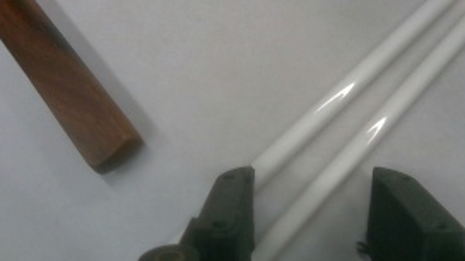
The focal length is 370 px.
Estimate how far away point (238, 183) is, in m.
0.09
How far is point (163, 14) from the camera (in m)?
0.12
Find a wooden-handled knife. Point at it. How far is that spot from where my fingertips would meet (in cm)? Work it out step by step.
Where the fingertips would meet: pixel (307, 192), depth ~ 11.2 cm
Wooden-handled knife: pixel (96, 123), depth ~ 10.4 cm
Ahead = object depth - fingertip depth = 10.4 - 11.2 = -0.8 cm
Right of the fingertips ~ -6.0 cm
Down from the fingertips ~ -2.0 cm
Straight-line distance = sqrt(ahead**2 + right**2 + down**2) = sqrt((-0.8)**2 + (-6.0)**2 + (-2.0)**2) = 6.4 cm
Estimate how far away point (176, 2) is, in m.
0.12
